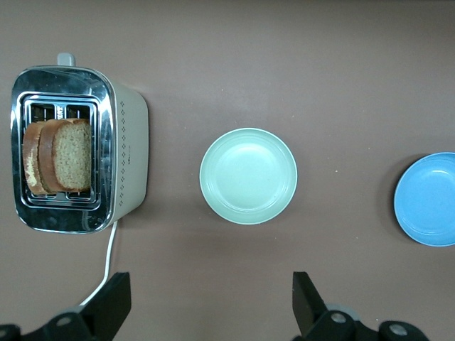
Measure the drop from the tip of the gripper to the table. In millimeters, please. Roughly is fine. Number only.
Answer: 426
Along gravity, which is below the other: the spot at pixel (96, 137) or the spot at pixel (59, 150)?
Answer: spot at pixel (96, 137)
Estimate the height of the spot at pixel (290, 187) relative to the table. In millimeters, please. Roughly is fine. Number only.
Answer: 19
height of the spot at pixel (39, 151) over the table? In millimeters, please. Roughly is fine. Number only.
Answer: 228
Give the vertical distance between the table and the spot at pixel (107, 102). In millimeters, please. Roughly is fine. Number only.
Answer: 182
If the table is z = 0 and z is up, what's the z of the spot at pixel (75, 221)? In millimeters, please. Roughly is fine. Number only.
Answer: 181
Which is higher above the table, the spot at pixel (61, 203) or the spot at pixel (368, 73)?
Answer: spot at pixel (61, 203)
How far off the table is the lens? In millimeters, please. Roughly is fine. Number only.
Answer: 583
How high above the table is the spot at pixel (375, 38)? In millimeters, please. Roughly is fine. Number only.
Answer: 0
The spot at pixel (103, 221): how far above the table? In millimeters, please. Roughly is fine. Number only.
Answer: 180
